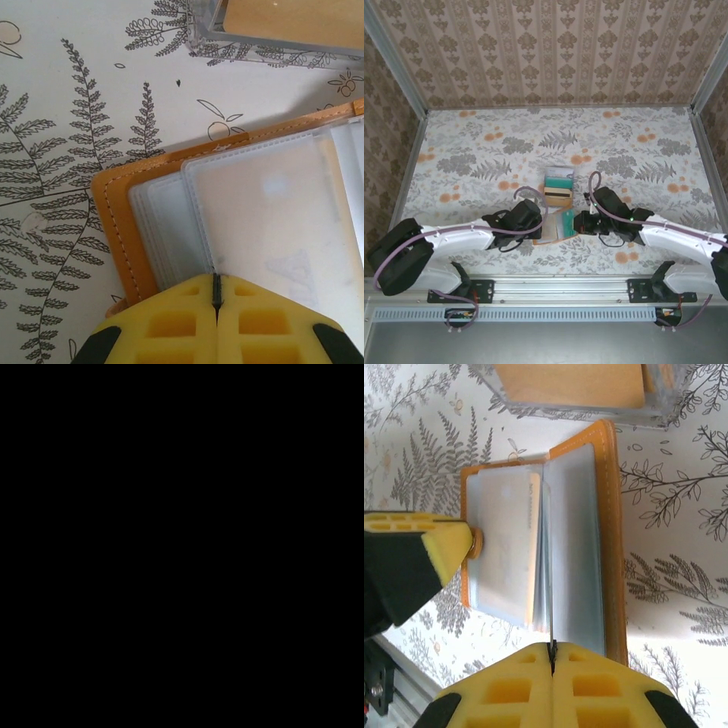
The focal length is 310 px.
Tell which is farther away: the card holder seen at (117, 227) or the spot at (342, 58).
(a) the spot at (342, 58)
(b) the card holder seen at (117, 227)
(a) the spot at (342, 58)
Tell which is farther away: the spot at (355, 74) or the spot at (202, 187).
(a) the spot at (202, 187)
(b) the spot at (355, 74)
(b) the spot at (355, 74)
Is the spot at (29, 340) nearer than 18 cm to the camera or not?
(a) Yes
(b) No
(a) Yes
is the spot at (221, 76) closer than 5.2 cm to the camera
(a) Yes
(b) No
(b) No
What is the depth value of the spot at (173, 95)?
(a) 7.5 cm
(b) 5.2 cm
(c) 10.9 cm
(d) 3.5 cm
(c) 10.9 cm
How far is the spot at (25, 343) from where the picture was taken?
(a) 20.4 cm
(b) 4.6 cm
(c) 9.7 cm
(c) 9.7 cm
